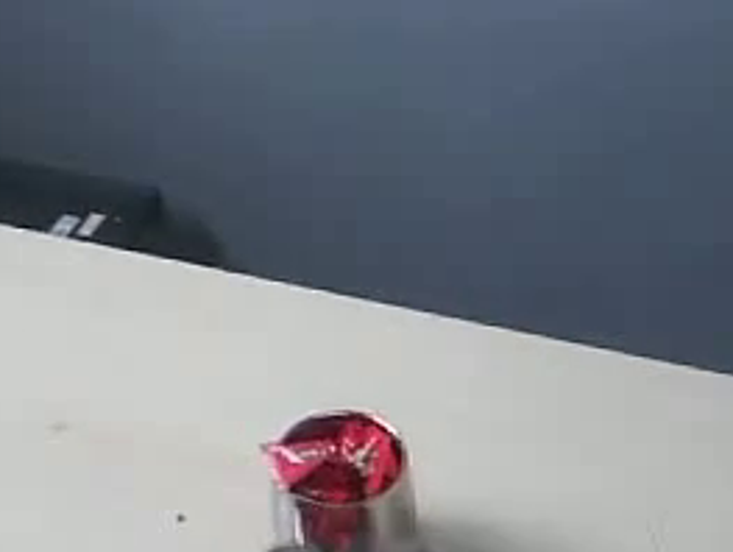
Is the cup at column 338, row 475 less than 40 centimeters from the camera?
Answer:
No
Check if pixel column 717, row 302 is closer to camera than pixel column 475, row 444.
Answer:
No
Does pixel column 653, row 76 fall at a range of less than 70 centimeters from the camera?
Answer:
No
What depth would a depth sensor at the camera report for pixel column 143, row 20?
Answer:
Approx. 130.1 centimeters
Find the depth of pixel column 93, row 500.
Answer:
Approx. 76.2 centimeters
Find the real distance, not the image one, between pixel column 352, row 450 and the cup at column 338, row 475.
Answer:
Approx. 1.4 centimeters
